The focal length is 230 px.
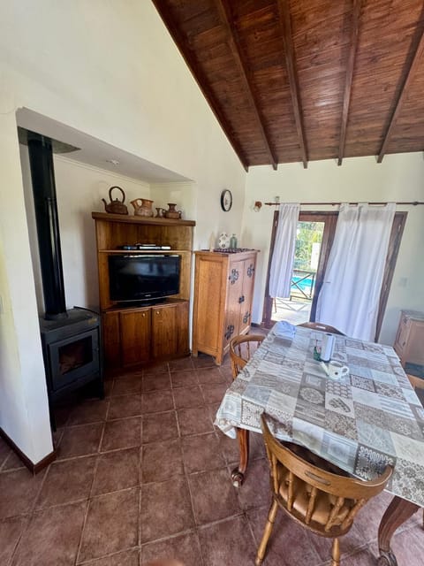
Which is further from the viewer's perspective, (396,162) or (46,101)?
(396,162)

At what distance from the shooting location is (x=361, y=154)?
312 cm

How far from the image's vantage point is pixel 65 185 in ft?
7.26

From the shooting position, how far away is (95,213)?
211 cm

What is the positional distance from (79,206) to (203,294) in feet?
5.55

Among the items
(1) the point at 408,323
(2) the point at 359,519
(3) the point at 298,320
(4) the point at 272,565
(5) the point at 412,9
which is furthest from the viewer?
(3) the point at 298,320

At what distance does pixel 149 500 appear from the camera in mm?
1428

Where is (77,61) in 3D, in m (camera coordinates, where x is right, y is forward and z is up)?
(-0.86, 1.45, 1.41)

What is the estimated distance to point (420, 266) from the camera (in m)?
3.07

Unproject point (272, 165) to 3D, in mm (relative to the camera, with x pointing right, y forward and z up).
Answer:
(969, 3625, 1874)

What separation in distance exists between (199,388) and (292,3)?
3516mm

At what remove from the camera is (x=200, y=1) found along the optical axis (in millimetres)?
1858

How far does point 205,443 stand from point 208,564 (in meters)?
0.69

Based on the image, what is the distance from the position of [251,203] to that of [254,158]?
690 millimetres

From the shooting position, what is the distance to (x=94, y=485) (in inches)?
58.7

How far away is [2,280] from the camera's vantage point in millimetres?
1285

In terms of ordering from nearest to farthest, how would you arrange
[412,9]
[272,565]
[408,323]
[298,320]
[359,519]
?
[272,565], [359,519], [412,9], [408,323], [298,320]

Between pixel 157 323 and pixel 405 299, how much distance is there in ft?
11.3

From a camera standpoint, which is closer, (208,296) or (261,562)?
(261,562)

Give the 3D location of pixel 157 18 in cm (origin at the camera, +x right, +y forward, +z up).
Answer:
(-46, 193, 226)

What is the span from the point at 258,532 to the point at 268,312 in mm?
3083

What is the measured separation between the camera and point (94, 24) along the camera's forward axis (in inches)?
59.1

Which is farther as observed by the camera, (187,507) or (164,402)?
(164,402)
